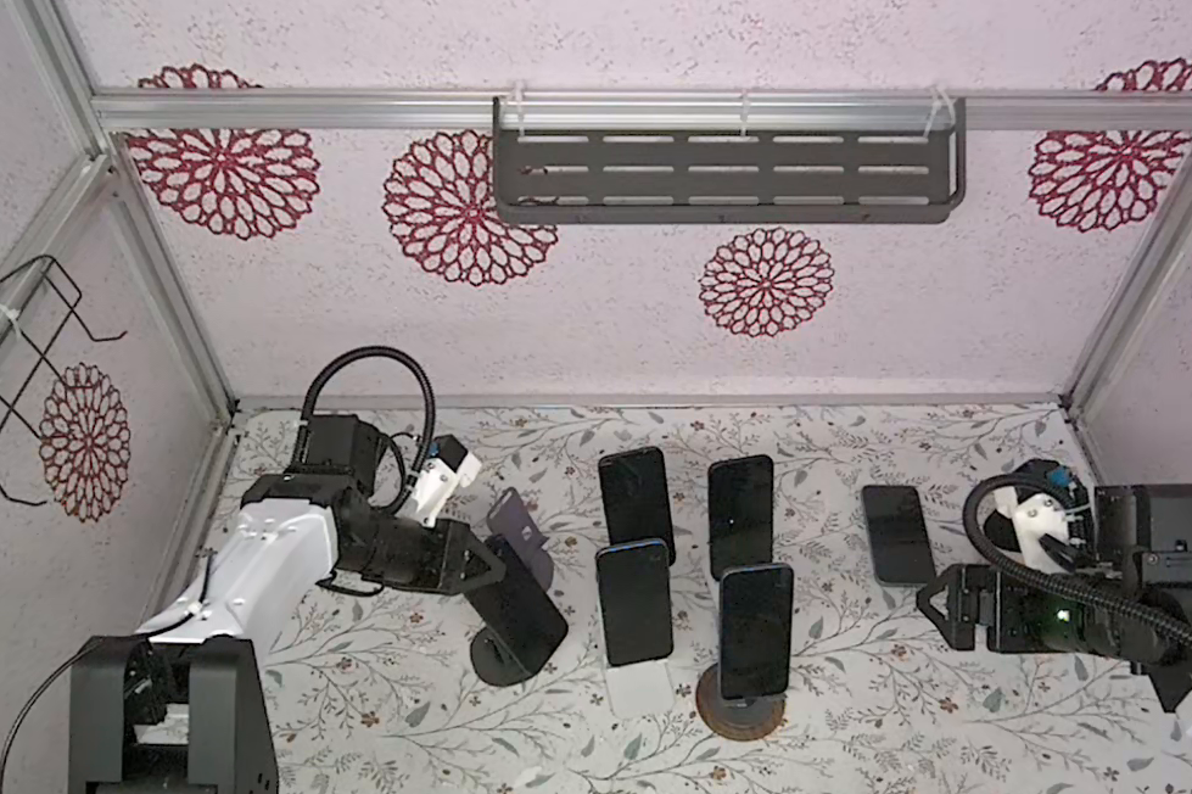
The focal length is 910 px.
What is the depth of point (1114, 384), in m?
1.223
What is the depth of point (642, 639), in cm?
92.3
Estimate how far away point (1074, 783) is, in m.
0.907
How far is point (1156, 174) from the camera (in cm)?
103.2
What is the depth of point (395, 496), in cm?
82.2
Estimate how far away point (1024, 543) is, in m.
0.689
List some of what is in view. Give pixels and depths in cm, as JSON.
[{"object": "front middle blue phone", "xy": [634, 579], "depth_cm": 88.0}, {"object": "white front middle stand", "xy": [642, 691], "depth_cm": 95.8}]
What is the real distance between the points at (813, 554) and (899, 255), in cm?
38.5
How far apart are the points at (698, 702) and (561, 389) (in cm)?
51.1
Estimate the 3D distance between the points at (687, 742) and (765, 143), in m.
0.633
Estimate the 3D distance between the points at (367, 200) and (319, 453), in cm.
42.0
